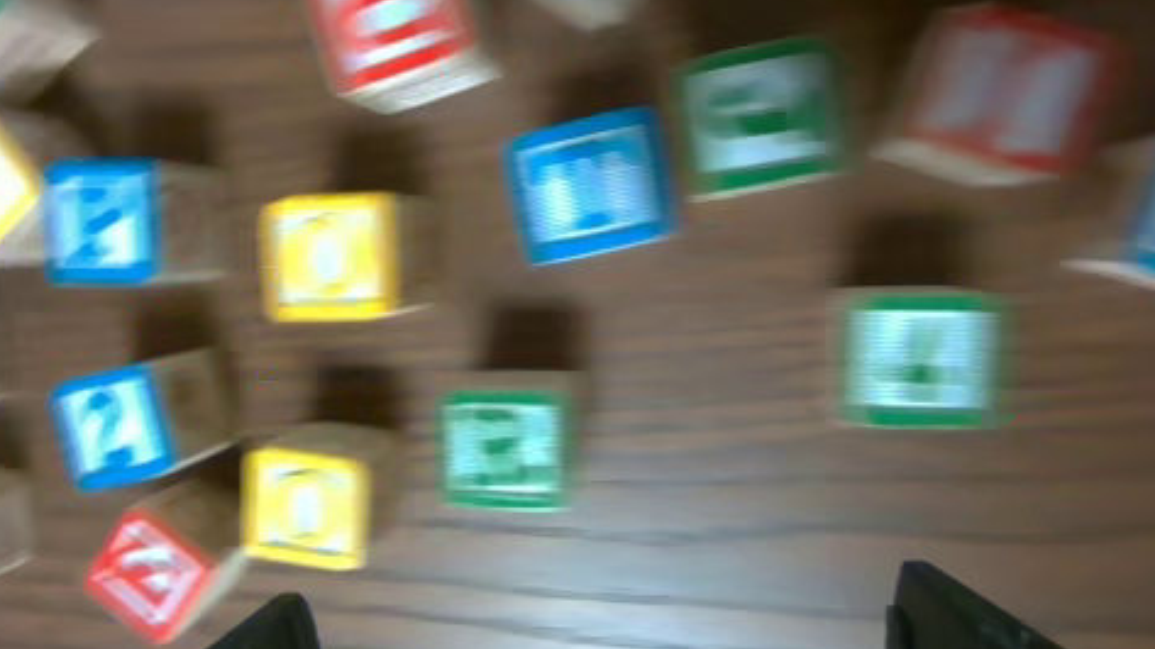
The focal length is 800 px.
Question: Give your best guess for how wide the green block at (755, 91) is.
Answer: roughly 3 centimetres

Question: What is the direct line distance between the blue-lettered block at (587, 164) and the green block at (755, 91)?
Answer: roughly 4 centimetres

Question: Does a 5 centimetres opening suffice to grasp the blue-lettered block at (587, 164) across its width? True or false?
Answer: true

